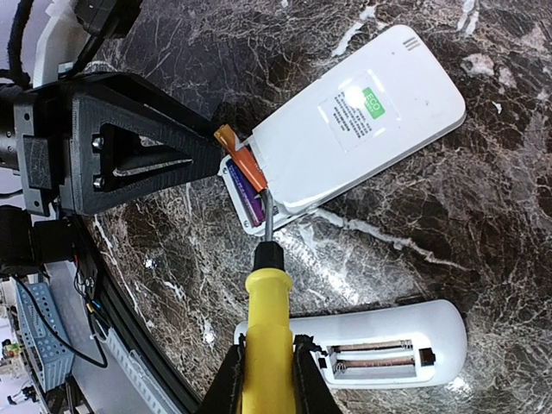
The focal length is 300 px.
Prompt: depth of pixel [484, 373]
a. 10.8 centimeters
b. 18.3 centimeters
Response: a

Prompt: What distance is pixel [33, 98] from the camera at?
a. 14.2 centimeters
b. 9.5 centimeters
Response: b

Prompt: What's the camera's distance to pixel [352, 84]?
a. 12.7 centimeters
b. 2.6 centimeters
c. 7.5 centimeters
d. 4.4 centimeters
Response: a

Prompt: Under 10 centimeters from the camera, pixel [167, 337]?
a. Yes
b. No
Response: b

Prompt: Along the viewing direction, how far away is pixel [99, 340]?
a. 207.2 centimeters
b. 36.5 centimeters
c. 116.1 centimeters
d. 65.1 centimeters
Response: b

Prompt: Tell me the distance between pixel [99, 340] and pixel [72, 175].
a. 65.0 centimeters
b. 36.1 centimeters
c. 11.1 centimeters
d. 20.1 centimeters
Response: b

